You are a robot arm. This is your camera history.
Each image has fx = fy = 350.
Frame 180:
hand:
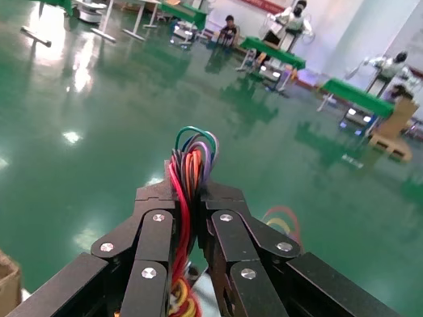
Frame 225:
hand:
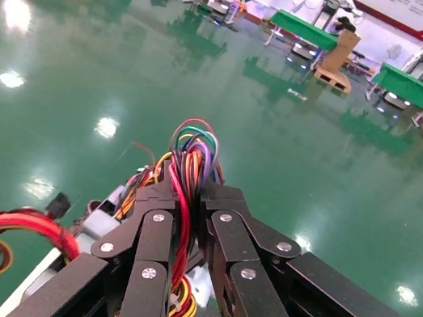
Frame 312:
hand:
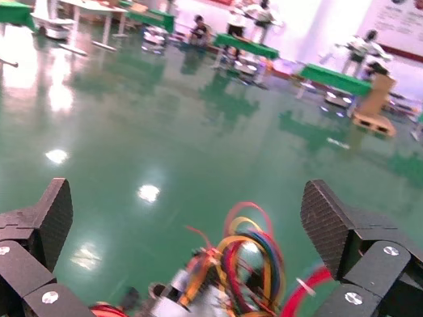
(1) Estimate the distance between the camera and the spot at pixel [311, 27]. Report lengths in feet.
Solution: It's 17.5 feet away.
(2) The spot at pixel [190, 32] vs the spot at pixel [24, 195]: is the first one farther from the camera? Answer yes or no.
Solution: Yes.
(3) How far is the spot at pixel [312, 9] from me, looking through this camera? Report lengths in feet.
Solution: Its depth is about 17.2 feet.
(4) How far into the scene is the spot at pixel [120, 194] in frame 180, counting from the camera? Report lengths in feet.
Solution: Depth: 6.4 feet.
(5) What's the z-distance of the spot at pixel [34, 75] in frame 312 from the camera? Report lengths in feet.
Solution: The camera is 10.1 feet from the spot at pixel [34, 75] in frame 312.
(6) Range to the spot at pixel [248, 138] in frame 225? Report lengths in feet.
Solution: Around 8.8 feet.
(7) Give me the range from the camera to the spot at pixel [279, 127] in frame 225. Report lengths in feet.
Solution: It's roughly 10.0 feet from the lens.
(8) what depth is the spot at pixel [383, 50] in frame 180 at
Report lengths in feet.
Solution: 17.5 feet from the camera.
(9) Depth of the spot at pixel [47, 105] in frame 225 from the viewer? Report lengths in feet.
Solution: It's roughly 6.2 feet from the lens.
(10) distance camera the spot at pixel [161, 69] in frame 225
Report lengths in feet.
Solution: It's 9.4 feet away.
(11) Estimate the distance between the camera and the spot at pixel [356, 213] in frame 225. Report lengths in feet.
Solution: The spot at pixel [356, 213] in frame 225 sits about 8.3 feet away.
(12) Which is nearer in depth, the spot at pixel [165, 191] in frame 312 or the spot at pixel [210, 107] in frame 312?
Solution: The spot at pixel [165, 191] in frame 312.
